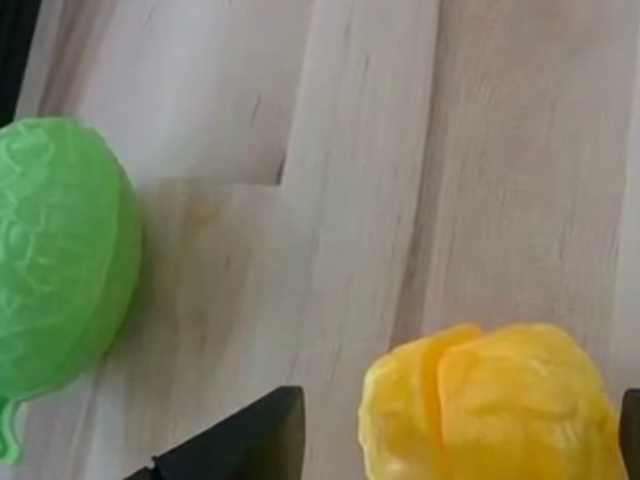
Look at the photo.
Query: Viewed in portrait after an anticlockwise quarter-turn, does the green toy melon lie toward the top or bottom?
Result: bottom
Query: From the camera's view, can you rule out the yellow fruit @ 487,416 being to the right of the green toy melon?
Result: no
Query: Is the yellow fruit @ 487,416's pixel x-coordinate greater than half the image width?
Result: yes
